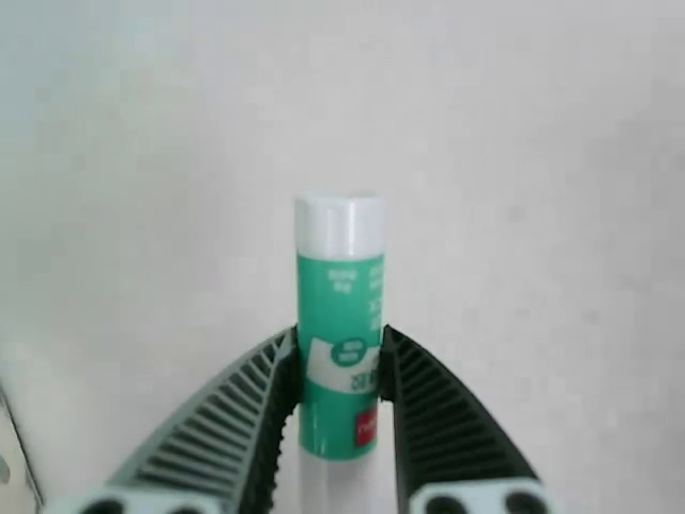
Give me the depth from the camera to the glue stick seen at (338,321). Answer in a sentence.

The distance from the camera to the glue stick seen at (338,321) is 11.3 centimeters.

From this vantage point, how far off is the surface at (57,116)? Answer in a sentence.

The distance from the camera to the surface at (57,116) is 27.6 centimeters.

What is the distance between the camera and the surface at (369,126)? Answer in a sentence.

The camera is separated from the surface at (369,126) by 24.1 centimeters.

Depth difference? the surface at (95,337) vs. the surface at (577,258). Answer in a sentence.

The depth of the surface at (95,337) exceeds that of the surface at (577,258) by 5.8 centimeters.

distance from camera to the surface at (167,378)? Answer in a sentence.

The surface at (167,378) appears at a camera distance of 28.1 centimeters.

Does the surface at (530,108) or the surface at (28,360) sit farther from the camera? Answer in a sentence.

Of the surface at (530,108) and the surface at (28,360), the one farther from the camera is the surface at (28,360).

